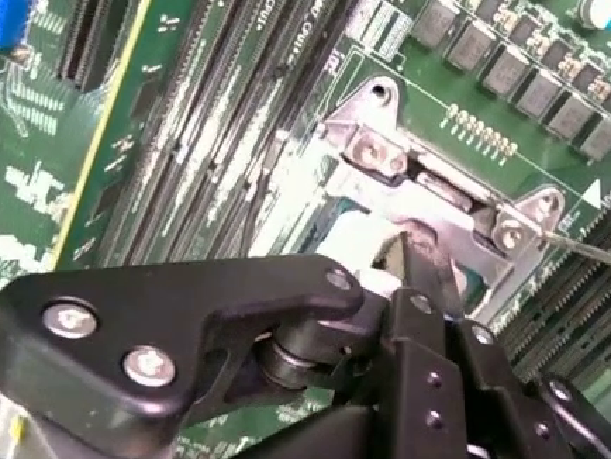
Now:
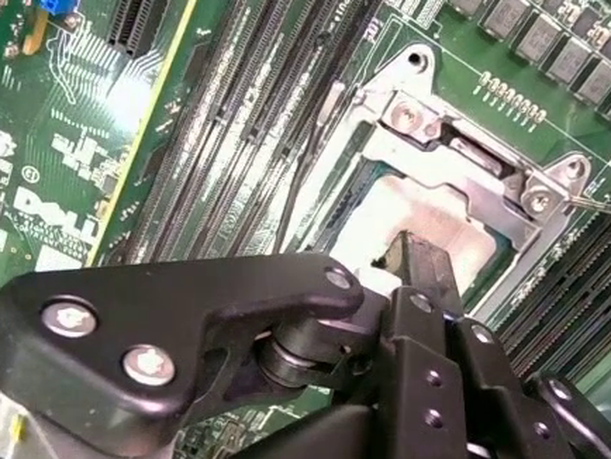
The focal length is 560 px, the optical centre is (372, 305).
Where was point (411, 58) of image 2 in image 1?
[375, 90]
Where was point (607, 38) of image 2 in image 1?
[578, 71]
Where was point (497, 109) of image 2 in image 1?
[466, 142]
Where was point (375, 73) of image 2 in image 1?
[337, 106]
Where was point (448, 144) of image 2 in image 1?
[414, 179]
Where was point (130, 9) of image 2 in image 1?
[76, 43]
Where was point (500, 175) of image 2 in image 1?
[469, 210]
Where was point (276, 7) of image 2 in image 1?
[230, 40]
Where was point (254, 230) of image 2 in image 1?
hidden
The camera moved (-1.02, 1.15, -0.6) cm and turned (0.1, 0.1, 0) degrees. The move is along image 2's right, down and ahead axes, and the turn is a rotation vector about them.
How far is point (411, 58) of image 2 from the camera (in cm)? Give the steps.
Same point in image 1: (375, 90)
Lens distortion: small
Without the rotation = (375, 90) rotated by (-0.1, -0.1, 0) degrees = (374, 91)
Disparity in x = 374 − 411 = -37 px
Pixels from centre = 374 − 372 = 2 px
Depth = (focal length × move right − pixels from centre × move ahead) / disparity = (560 × (-1.02) − 2 × (-0.6)) / (-37) = (-571.2 − (-1.2)) / (-37) = -570 / (-37) = 15.4 cm
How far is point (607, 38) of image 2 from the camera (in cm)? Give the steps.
Same point in image 1: (578, 71)
Lens distortion: small
Without the rotation = (578, 71) rotated by (-0.1, -0.1, 0) degrees = (577, 72)
Disparity in y = 72 − 38 = 34 px
Pixels from centre = 72 − 305 = -233 px
Depth = (focal length × move down − pixels from centre × move ahead) / disparity = (560 × 1.15 − (-233) × (-0.6)) / 34 = (644 − 139.8) / 34 = 504.2 / 34 = 14.8 cm
